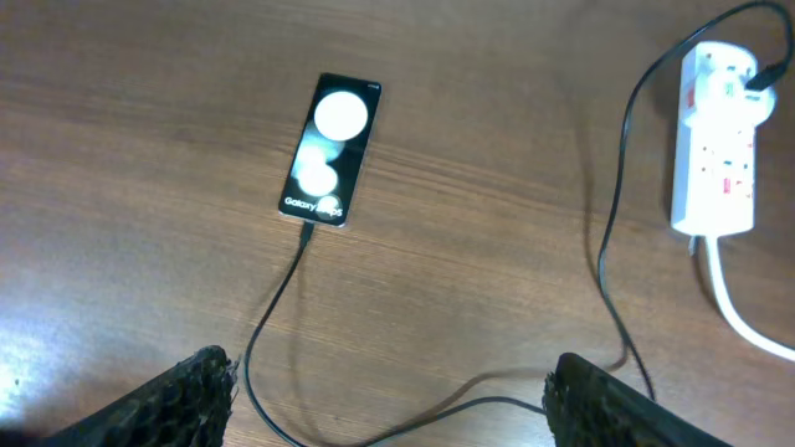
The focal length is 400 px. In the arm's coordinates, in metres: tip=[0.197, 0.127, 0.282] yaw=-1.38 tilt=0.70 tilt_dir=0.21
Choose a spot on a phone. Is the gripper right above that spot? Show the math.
Phone: pixel (340, 117)
Going straight down, the gripper lands at: (400, 343)
Error right in the picture ≈ -0.064 m
Error up in the picture ≈ 0.232 m
Picture right, in the arm's axes = (cos(yaw), sin(yaw)) = (cos(-1.38), sin(-1.38)) = (0.190, -0.982)
Picture up, in the arm's axes = (-sin(yaw), cos(yaw)) = (0.982, 0.190)
Move = error right * picture right + error up * picture up = -0.064 * (0.190, -0.982) + 0.232 * (0.982, 0.190) = (0.216, 0.107) m
New position = tip + move = (0.197, 0.127) + (0.216, 0.107) = (0.413, 0.234) m
Distance to move = sqrt(0.216^2 + 0.107^2) = 0.241 m
Lined up (within 0.02 m)? 0.241 >= 0.02, so no
